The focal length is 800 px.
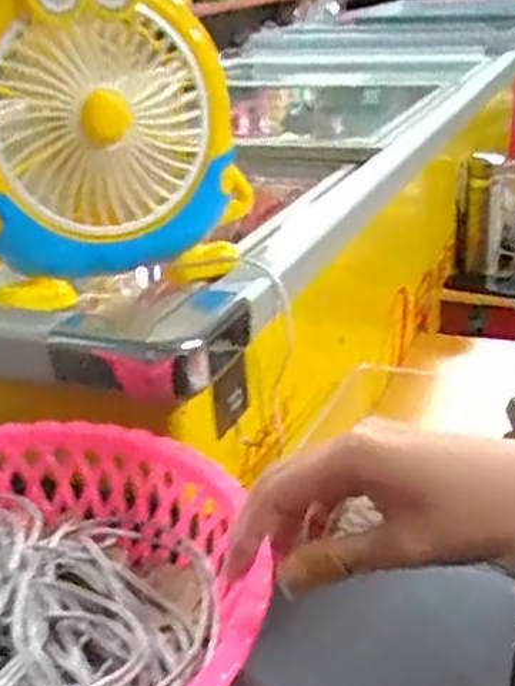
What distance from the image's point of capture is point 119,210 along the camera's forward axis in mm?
699

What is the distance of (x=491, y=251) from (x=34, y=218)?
124.3 cm

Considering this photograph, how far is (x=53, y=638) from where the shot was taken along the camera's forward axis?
39.1 cm

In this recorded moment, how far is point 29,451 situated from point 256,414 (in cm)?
24.6

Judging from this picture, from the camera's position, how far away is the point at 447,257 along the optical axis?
64.69 inches

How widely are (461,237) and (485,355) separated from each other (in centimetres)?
38.6

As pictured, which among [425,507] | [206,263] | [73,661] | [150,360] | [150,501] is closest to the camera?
[425,507]

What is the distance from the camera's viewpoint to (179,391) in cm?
59.1

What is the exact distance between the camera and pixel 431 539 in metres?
0.310

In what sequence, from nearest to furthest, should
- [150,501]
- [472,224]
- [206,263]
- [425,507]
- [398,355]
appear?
[425,507] < [150,501] < [206,263] < [398,355] < [472,224]

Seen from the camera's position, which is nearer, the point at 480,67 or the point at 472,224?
the point at 472,224

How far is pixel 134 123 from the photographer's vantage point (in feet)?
2.239

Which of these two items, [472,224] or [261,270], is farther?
[472,224]

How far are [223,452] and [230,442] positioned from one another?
0.012 m

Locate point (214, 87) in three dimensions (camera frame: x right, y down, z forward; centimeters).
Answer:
(-3.7, -21.9, 70.8)

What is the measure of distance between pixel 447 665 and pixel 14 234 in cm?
46.2

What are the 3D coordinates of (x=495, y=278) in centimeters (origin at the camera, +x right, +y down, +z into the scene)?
(49.1, -13.1, 167.3)

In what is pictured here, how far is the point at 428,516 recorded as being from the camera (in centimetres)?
31.1

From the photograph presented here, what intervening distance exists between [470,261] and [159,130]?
116.2 centimetres

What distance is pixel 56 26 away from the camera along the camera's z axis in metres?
0.638

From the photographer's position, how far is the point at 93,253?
2.277 ft

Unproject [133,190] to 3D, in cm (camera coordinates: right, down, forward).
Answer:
(-10.7, -13.1, 70.1)
